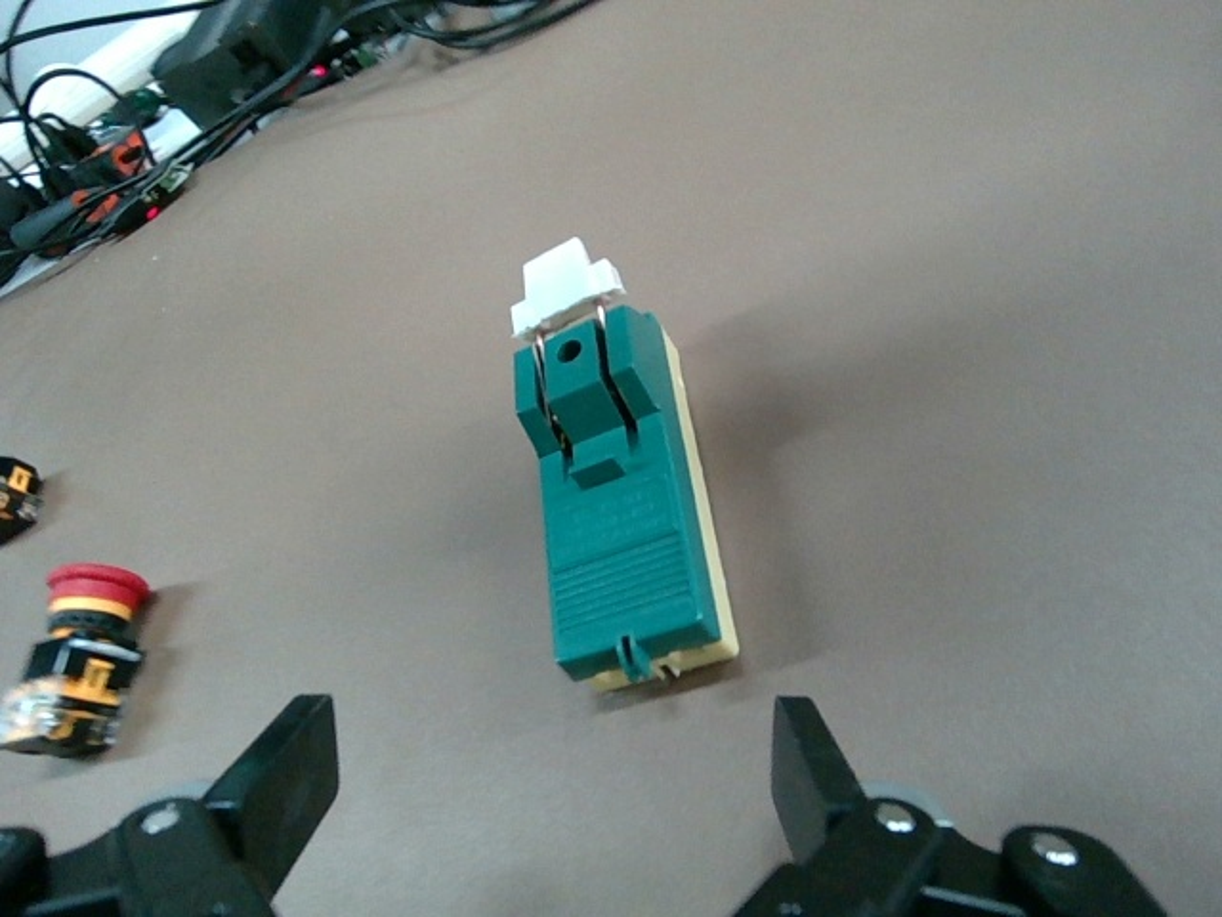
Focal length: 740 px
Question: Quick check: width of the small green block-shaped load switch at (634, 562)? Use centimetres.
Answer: around 4.9cm

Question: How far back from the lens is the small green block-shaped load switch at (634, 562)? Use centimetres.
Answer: around 19.8cm

